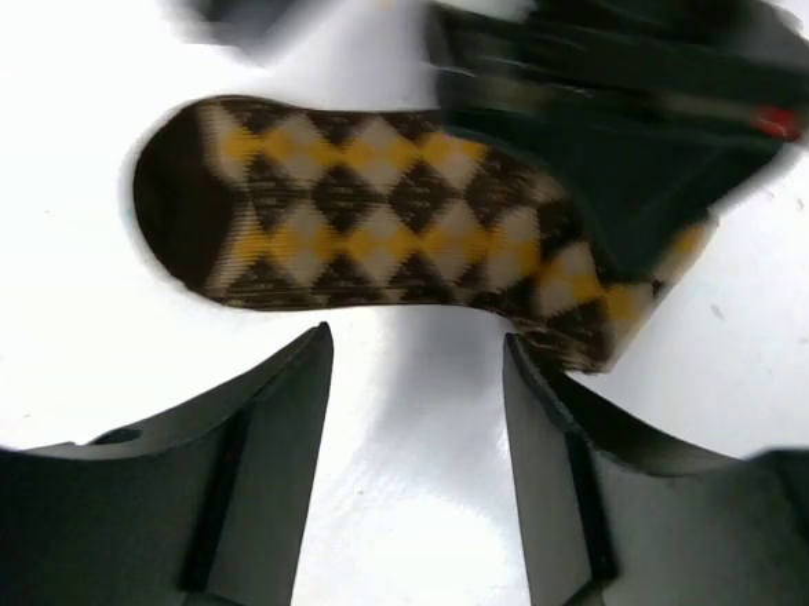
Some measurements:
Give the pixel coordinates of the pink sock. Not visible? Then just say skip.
skip
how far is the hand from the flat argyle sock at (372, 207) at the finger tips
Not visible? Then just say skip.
Approximately 97 millimeters.
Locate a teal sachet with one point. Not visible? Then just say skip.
skip
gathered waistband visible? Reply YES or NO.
NO.
